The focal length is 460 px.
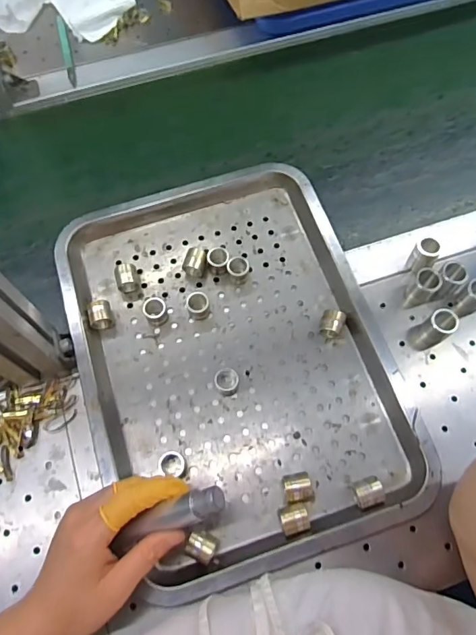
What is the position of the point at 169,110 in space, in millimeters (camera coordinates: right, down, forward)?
(-79, -237, 533)

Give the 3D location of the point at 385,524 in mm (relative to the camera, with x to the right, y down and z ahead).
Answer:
(110, 154, 346)

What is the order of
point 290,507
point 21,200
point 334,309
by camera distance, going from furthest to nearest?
point 21,200 > point 334,309 > point 290,507

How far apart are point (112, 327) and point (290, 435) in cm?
18.4

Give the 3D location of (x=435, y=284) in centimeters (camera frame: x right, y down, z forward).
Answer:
(17.3, -2.9, 40.7)

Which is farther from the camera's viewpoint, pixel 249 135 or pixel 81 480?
pixel 249 135

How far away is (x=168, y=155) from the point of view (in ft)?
1.673

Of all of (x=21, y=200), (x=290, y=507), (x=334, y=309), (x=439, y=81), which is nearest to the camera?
(x=290, y=507)

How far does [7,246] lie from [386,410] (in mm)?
391

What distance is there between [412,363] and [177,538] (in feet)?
0.794

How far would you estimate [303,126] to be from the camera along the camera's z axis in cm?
52.4

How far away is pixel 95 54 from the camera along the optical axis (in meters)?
0.568

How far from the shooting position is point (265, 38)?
57.5 cm

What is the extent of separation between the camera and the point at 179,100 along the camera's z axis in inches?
21.27

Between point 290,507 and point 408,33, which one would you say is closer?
point 290,507

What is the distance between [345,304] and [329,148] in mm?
195

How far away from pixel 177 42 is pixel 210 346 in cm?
41.0

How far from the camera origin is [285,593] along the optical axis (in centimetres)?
29.3

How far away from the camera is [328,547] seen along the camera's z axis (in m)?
0.341

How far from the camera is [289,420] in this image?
390 mm

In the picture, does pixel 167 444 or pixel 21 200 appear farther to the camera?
pixel 21 200

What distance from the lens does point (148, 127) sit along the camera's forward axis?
1.722 ft

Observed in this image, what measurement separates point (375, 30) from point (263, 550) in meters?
0.604
